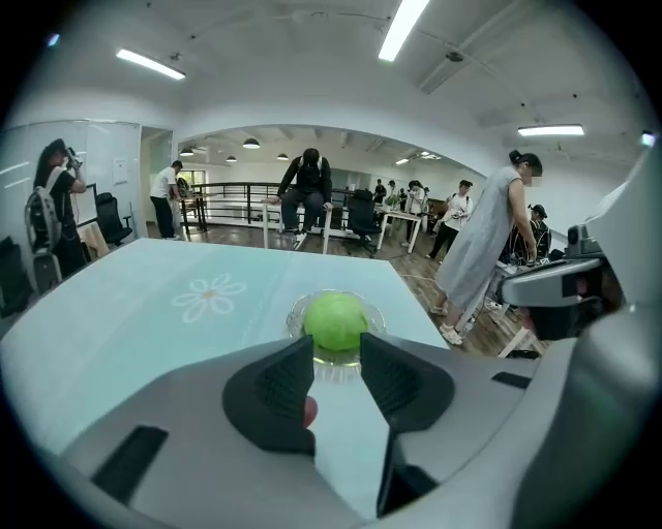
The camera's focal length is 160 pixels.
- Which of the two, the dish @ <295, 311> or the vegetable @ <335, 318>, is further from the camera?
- The dish is deeper.
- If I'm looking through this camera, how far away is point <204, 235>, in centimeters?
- 251.1 centimeters from the camera.
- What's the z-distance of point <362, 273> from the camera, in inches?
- Approximately 18.2 inches.
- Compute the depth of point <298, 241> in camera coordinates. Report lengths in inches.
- 76.2 inches or so.
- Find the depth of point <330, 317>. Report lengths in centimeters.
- The camera is 22.4 centimeters from point <330, 317>.
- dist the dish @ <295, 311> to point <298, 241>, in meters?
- My estimate is 1.743 meters.
